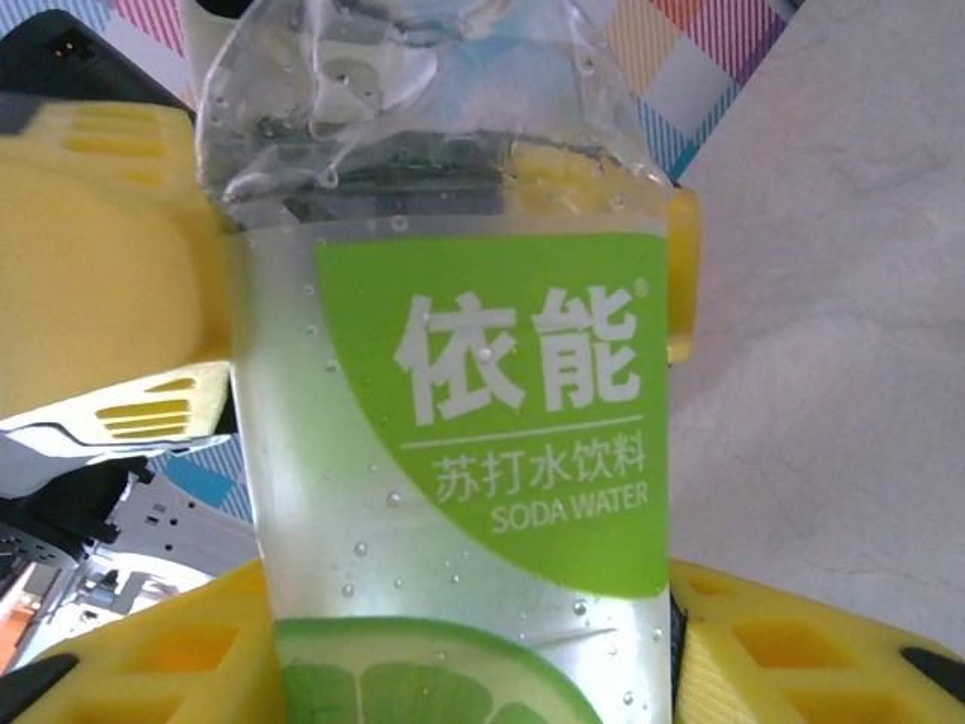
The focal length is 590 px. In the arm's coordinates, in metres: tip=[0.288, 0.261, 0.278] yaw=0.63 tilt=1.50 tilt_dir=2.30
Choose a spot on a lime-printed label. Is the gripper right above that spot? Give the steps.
Lime-printed label: pixel (504, 361)
Going straight down, the gripper lands at: (484, 587)
Gap right in the image ≈ 0.039 m
Gap up in the image ≈ -0.010 m (measured parallel to the ground, though from here the point appears above the landing spot)
Image right, in the arm's axes = (cos(yaw), sin(yaw)) = (cos(0.63), sin(0.63)) = (0.808, 0.589)
Image up, in the arm's axes = (-sin(yaw), cos(yaw)) = (-0.589, 0.808)
Move = gap right * image right + gap up * image up = 0.039 * (0.808, 0.589) + (-0.010) * (-0.589, 0.808) = (0.037, 0.015) m
Goal = tip + move = (0.288, 0.261) + (0.037, 0.015) = (0.325, 0.276) m
Length of the move = sqrt(0.037^2 + 0.015^2) = 0.040 m
Lined up (within 0.02 m)? 0.040 >= 0.02, so no
